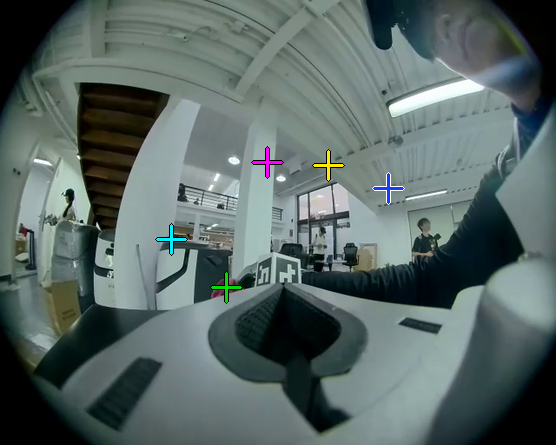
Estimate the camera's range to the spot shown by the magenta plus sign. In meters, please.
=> It's 1.12 metres away.
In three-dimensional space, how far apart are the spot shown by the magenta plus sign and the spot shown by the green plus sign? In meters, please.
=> About 1.08 metres, straight-line.
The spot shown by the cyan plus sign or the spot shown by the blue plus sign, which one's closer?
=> Pretty sure it's the spot shown by the cyan plus sign.
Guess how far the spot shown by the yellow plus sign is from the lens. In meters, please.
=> It's 2.10 metres away.
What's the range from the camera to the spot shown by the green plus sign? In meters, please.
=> Roughly 0.28 metres from the viewpoint.
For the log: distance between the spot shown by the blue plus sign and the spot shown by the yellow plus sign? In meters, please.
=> I get 2.38 metres.
